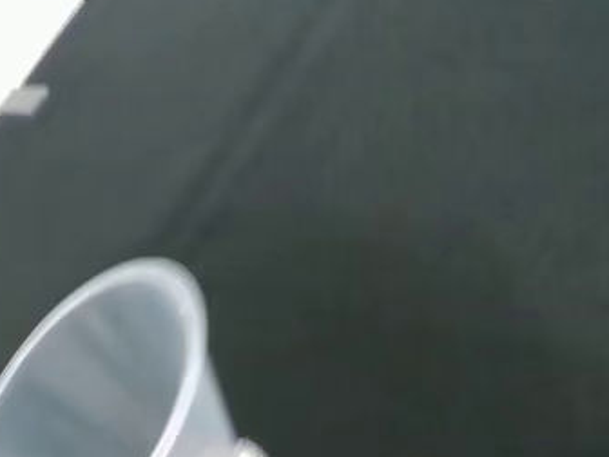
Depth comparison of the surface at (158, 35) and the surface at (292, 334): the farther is the surface at (158, 35).
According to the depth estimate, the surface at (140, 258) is 47.8 cm from the camera.
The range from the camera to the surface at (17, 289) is 52.2 cm.
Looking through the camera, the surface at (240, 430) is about 37.2 cm away.
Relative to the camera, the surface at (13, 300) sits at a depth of 51.7 cm.
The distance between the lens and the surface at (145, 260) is 47.5 cm.
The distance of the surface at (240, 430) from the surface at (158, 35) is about 30.2 cm.
